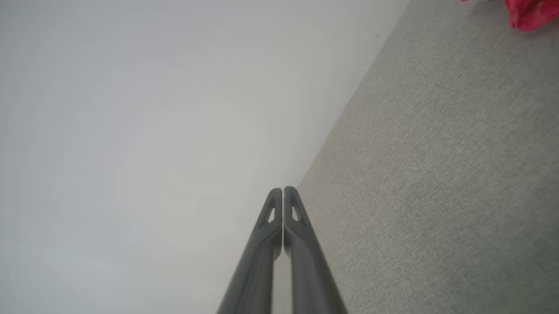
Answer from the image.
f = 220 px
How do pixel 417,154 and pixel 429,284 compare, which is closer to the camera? Pixel 429,284.
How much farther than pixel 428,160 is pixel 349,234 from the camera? About 66 millimeters.
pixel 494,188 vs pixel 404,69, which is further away Pixel 404,69.
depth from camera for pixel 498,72 About 159 millimeters.
